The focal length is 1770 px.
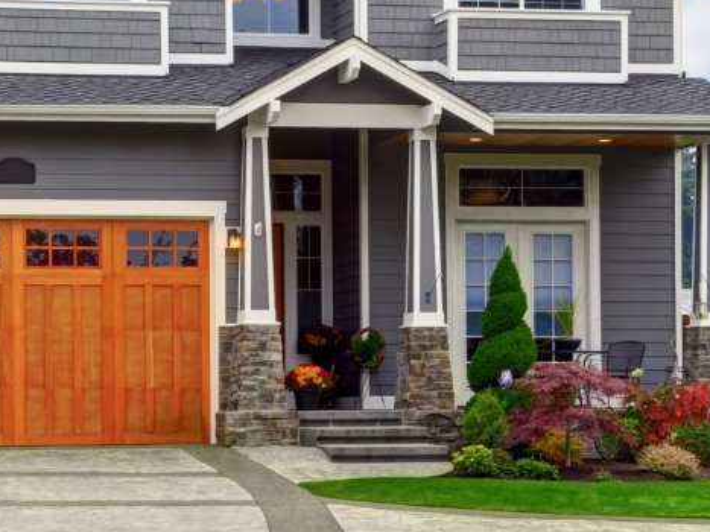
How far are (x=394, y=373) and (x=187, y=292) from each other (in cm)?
289

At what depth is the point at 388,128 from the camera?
1924 centimetres

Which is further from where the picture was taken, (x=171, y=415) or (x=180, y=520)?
(x=171, y=415)

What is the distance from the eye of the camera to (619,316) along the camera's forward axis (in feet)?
71.9

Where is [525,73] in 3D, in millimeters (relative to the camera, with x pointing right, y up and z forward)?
(1994, 2290, 21365)

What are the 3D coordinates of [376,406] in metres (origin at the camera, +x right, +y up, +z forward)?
(0.22, -1.58, 20.10)

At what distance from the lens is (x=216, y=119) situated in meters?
18.4

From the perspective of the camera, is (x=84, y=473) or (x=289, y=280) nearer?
(x=84, y=473)

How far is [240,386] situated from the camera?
60.6 ft

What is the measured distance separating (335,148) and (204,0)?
2453 mm

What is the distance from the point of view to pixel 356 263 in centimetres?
2052

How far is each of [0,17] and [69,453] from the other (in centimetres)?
491

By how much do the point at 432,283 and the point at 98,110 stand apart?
4.09m

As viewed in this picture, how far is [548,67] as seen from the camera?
844 inches

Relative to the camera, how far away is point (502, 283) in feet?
64.4

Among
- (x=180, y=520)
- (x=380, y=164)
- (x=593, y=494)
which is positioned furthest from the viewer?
(x=380, y=164)

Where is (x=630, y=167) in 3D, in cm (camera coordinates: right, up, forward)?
(328, 120, 2196)

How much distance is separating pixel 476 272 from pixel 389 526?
7865mm

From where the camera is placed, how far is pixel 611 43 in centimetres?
2164

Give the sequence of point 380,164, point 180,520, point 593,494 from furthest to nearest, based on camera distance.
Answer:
point 380,164, point 593,494, point 180,520

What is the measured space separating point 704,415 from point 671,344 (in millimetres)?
2879

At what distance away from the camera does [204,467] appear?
16.8m
